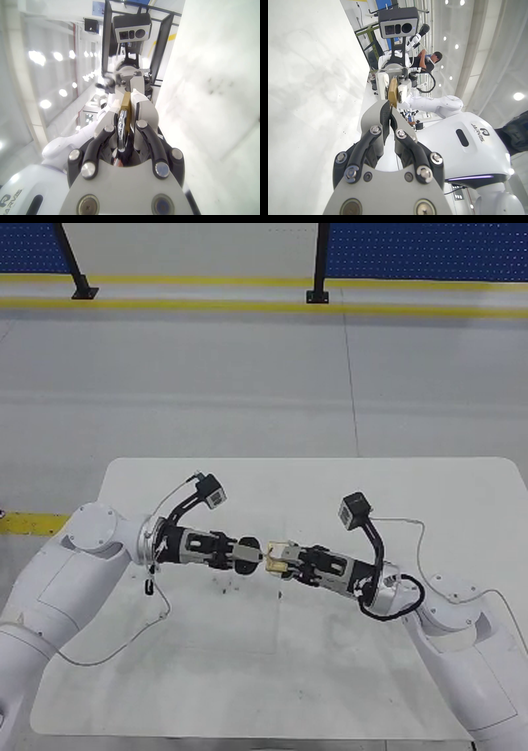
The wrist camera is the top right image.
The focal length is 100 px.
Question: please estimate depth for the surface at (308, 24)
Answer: 0.8 ft

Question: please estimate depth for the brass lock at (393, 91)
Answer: 0.4 ft

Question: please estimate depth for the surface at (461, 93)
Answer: 16.1 ft

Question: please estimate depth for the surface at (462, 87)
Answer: 15.5 ft

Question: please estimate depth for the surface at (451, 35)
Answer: 14.1 ft

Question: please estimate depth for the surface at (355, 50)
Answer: 1.7 ft

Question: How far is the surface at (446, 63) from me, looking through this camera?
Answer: 17.1 ft

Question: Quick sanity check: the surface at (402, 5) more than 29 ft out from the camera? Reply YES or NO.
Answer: NO

